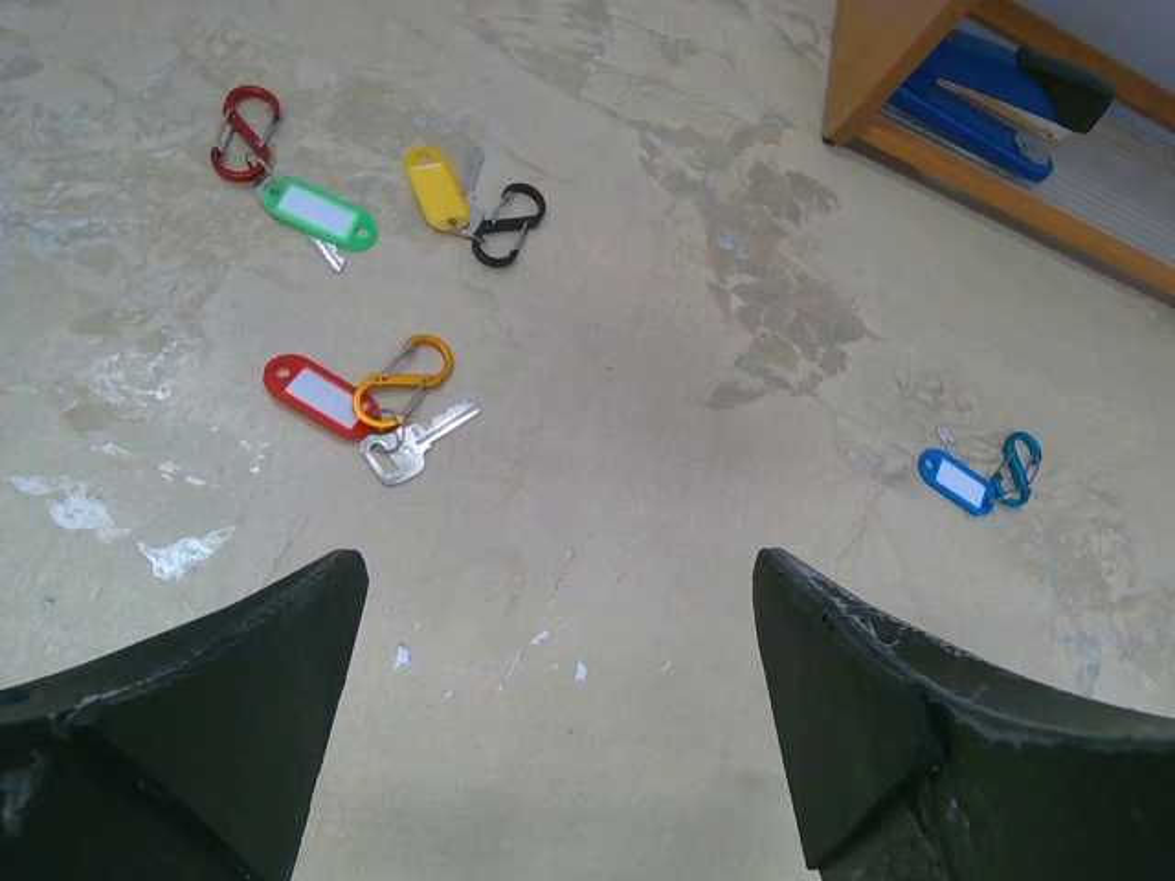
Prompt: Find a blue stapler and give the pixel.
Response: (992, 92)

Prompt: Point to a blue-tagged key.
Response: (959, 481)

Prompt: Where in the image do you see a red-tagged key, and how far from the camera (in centimetres)?
Response: (316, 395), 28.6 centimeters

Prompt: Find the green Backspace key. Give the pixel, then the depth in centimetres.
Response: Can't see any green Backspace key

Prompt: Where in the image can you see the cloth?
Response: Not found

